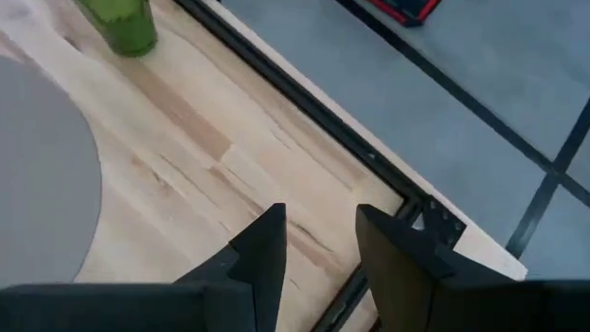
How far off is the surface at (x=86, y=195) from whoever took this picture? about 0.343 metres
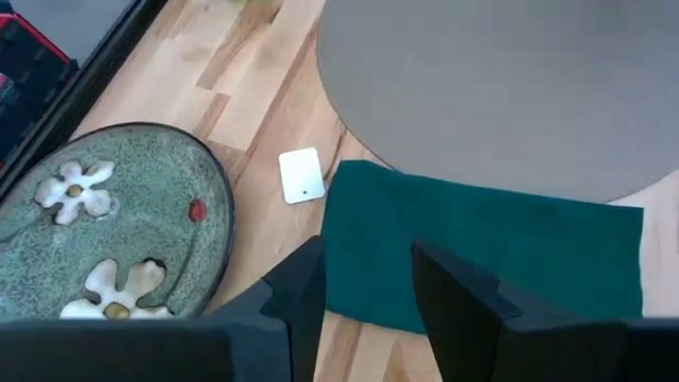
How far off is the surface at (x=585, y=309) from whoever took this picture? about 0.241 metres
